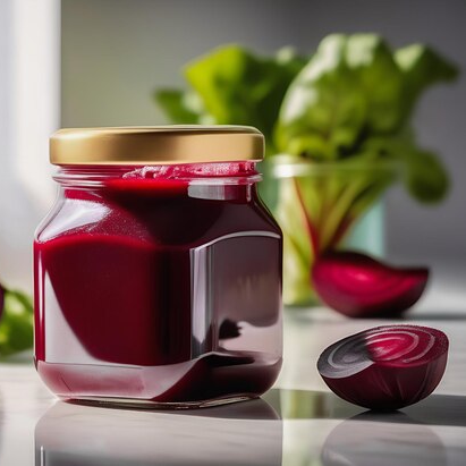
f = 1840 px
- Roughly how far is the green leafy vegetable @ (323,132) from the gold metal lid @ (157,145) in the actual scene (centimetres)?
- About 33.5cm apart.
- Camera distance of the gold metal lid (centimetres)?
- 60.0cm or so.
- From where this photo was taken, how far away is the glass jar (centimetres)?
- About 59.5cm.
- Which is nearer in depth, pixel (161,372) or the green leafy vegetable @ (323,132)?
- Going with pixel (161,372).
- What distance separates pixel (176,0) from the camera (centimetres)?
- The depth is 111.5cm.
